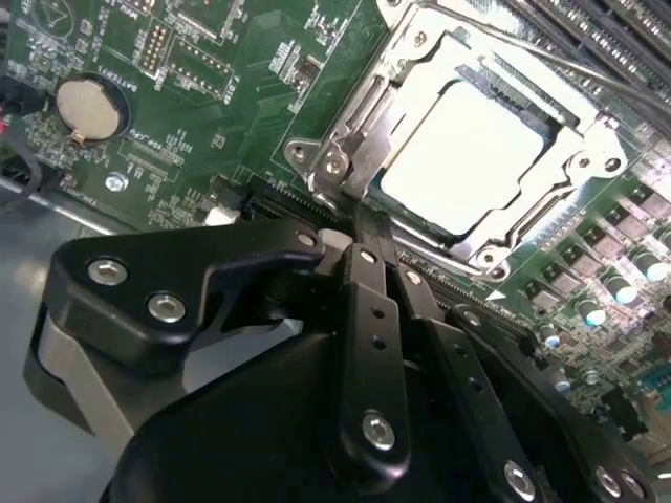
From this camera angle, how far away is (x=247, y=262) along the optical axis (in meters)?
0.093

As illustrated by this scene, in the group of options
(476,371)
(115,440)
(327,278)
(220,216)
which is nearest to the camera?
(115,440)

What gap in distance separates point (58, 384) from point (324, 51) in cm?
11.3

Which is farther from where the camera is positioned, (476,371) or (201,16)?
(201,16)

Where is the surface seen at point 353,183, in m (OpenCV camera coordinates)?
(0.007, -0.023, 0.146)

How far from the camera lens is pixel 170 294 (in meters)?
0.074

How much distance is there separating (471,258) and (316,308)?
7.8 cm

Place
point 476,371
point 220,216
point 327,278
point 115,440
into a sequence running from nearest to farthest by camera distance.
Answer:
point 115,440, point 476,371, point 327,278, point 220,216

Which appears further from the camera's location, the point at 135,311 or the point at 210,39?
the point at 210,39

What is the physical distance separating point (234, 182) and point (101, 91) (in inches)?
2.00

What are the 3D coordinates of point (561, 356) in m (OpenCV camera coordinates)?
(0.110, 0.052, 0.198)

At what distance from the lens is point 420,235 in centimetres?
15.8

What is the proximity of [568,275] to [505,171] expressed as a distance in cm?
5.6

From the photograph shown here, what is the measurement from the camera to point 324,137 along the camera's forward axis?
14.2cm

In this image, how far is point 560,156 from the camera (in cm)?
13.8

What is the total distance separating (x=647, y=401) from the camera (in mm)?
205

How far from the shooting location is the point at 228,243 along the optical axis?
0.309ft

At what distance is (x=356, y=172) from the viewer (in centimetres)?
14.3

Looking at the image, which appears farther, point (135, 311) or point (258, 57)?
point (258, 57)

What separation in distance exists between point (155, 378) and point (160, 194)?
0.106 meters

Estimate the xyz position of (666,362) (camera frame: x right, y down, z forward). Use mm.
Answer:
(159, 54, 196)

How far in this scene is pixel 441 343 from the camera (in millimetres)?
93

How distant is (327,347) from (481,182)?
89mm
